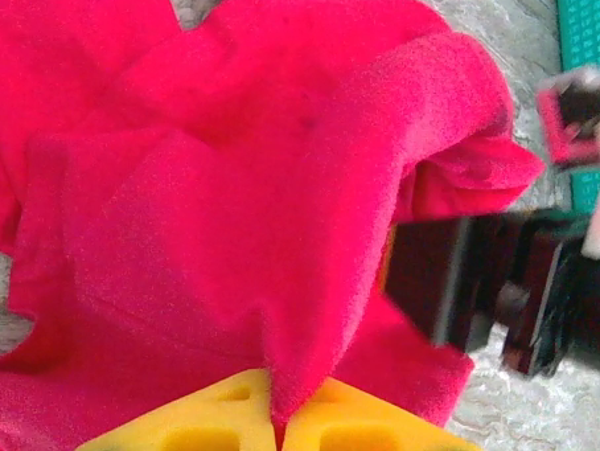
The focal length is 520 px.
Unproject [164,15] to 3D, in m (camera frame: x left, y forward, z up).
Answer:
(0.072, 0.266, 0.111)

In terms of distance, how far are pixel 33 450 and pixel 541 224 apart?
0.211 meters

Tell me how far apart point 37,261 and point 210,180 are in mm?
86

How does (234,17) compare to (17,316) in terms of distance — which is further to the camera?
(234,17)

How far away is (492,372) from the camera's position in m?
0.411

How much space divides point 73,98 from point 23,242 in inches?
2.81

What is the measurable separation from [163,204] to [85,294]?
0.053 meters

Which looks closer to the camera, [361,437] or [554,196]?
[361,437]

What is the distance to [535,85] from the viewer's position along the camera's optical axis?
0.494m

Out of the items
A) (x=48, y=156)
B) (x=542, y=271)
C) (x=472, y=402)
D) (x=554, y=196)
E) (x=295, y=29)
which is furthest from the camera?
(x=554, y=196)

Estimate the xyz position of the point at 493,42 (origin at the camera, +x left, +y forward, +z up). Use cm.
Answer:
(-17.2, 46.3, 16.2)

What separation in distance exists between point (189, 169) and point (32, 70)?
3.54 inches

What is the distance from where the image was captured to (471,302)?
0.222 metres

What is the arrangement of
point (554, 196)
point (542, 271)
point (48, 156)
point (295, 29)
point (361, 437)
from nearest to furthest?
point (361, 437), point (542, 271), point (48, 156), point (295, 29), point (554, 196)

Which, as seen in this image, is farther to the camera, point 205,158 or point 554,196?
point 554,196

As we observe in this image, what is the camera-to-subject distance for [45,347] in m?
0.215

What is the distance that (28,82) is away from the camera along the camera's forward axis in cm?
22.6

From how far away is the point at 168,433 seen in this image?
0.070 metres

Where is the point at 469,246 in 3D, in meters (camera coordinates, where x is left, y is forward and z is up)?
(-0.071, 0.221, -0.009)

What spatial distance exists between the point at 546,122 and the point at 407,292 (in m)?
0.093

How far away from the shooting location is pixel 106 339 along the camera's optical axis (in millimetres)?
206

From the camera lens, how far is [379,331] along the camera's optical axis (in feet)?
0.810

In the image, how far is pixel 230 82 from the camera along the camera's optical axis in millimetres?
259
